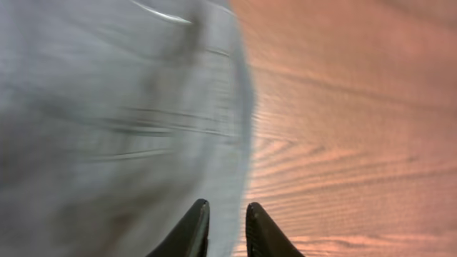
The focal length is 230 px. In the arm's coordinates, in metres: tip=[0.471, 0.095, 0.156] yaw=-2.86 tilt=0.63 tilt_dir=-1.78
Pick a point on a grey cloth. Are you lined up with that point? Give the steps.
Grey cloth: pixel (126, 90)
Going straight down, the gripper lands at: (179, 172)
Offset right in the picture ≈ -0.057 m
Offset up in the picture ≈ 0.086 m
Picture right, in the arm's axes = (cos(yaw), sin(yaw)) = (cos(-2.86), sin(-2.86)) = (-0.961, -0.278)
Picture up, in the arm's axes = (-sin(yaw), cos(yaw)) = (0.278, -0.961)
Move = offset right × picture right + offset up × picture up = -0.057 × (-0.961, -0.278) + 0.086 × (0.278, -0.961) = (0.079, -0.067) m
Target = tip + move = (0.471, 0.095) + (0.079, -0.067) = (0.550, 0.028) m
Distance to move = √(0.079² + (-0.067)²) = 0.104 m
Lined up (within 0.02 m)? 0.104 ≥ 0.02, so no
